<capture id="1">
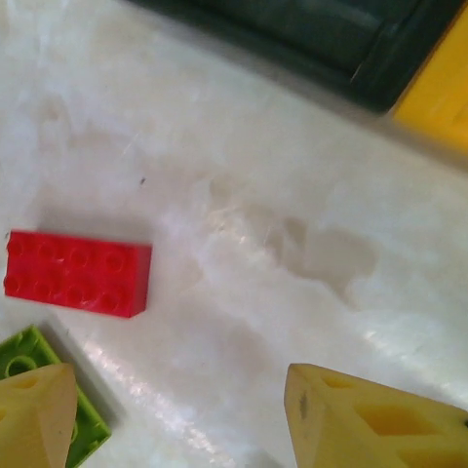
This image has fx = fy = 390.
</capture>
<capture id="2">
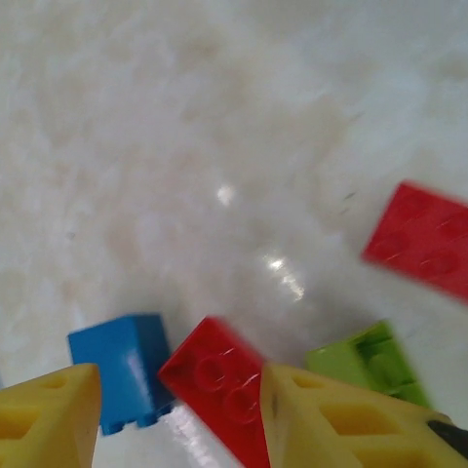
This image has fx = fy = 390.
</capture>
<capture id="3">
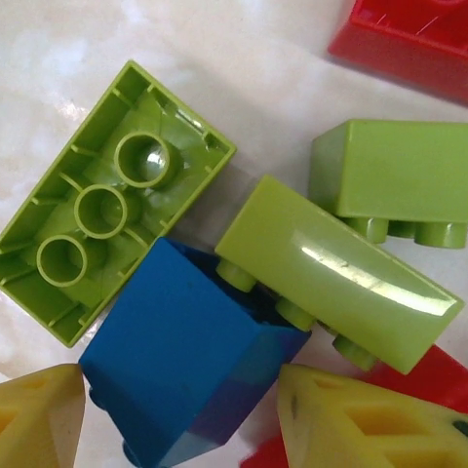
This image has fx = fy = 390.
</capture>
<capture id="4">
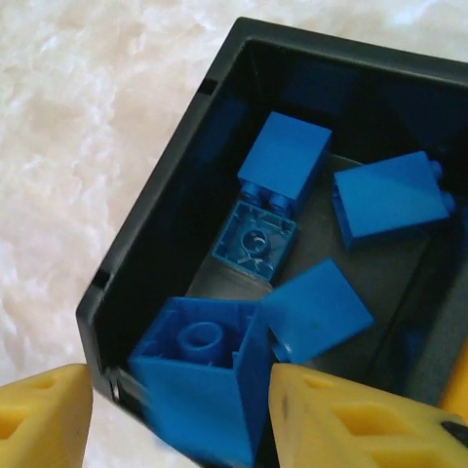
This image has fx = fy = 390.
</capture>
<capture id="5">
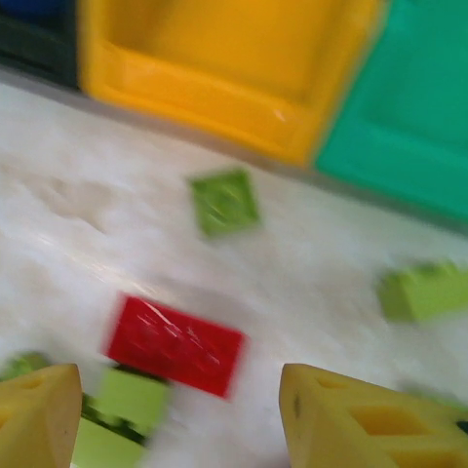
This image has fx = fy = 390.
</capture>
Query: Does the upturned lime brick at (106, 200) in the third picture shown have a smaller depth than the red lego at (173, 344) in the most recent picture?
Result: yes
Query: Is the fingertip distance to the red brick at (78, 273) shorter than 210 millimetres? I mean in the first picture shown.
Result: yes
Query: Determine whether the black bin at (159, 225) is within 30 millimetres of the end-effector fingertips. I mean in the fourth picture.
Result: no
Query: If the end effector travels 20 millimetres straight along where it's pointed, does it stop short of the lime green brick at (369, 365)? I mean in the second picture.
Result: yes
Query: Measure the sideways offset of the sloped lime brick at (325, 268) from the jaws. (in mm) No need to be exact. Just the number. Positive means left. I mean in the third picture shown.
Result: -28
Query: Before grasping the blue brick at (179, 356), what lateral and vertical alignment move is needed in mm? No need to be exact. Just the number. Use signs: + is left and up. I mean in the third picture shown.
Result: 1, 15
